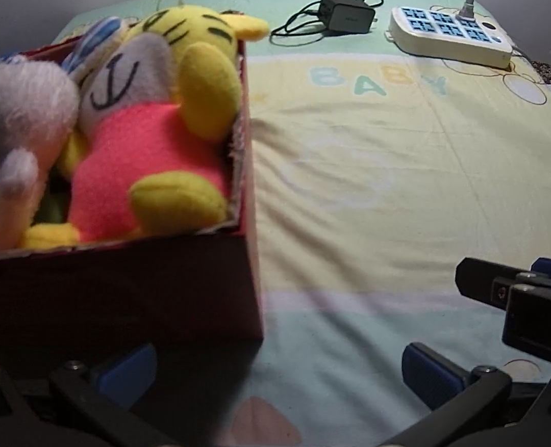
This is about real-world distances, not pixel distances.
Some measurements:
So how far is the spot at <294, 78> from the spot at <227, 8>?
Roughly 22.9 cm.
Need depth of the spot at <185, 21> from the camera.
Roughly 17.6 cm.
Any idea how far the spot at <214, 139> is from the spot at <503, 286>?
They're about 14.0 cm apart.
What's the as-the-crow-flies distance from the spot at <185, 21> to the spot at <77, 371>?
Somewhere around 17.1 cm.
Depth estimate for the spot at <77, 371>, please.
It's about 8.9 cm away.
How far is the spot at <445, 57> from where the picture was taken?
The depth is 42.0 cm.
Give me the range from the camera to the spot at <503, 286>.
I'd estimate 12.7 cm.
